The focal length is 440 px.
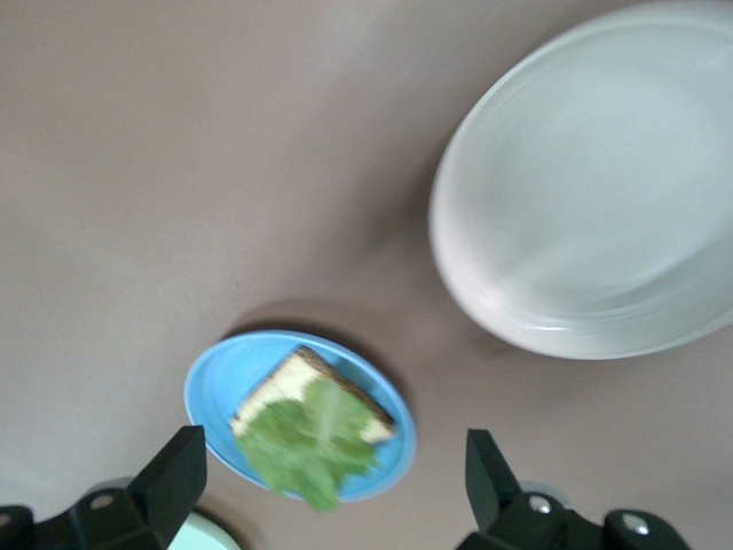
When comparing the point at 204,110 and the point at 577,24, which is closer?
the point at 577,24

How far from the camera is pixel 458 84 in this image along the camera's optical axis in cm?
24.7

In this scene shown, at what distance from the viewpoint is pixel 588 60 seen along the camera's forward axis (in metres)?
0.221

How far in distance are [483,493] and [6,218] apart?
41.1 centimetres

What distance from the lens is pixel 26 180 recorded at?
0.331m

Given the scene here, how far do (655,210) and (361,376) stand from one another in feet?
0.751

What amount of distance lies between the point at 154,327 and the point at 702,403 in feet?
1.442

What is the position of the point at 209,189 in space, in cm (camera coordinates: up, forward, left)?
(6.1, 30.8, 11.2)

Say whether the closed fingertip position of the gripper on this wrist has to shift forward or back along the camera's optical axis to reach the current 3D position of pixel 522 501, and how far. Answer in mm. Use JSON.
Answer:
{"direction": "back", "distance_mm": 59}

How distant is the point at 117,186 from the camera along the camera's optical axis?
12.60 inches

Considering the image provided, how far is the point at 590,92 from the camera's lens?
0.232 m

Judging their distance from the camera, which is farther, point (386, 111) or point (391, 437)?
point (391, 437)

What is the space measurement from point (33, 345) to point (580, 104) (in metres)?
0.502

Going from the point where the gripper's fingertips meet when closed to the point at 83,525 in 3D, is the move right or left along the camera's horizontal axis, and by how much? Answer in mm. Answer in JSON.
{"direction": "left", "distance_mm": 53}

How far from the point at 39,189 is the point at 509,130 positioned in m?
0.340

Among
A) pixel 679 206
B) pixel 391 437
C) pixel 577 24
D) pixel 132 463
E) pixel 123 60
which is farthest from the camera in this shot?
pixel 132 463

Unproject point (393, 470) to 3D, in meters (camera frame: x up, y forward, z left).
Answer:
(-0.167, 0.382, -0.021)

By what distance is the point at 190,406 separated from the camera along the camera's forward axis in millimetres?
392

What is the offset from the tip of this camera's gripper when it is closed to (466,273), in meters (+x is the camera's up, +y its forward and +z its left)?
(0.062, 0.121, -0.073)

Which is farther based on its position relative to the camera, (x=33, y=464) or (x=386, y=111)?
(x=33, y=464)

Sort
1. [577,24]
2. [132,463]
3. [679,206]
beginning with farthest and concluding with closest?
[132,463] → [679,206] → [577,24]

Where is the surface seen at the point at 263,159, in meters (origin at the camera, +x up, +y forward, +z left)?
(0.077, 0.290, 0.069)

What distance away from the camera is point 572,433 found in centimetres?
35.9

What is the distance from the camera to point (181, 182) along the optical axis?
309 mm

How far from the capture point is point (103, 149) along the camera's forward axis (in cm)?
30.8

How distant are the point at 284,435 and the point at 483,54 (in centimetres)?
32.0

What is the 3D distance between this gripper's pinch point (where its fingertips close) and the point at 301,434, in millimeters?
225
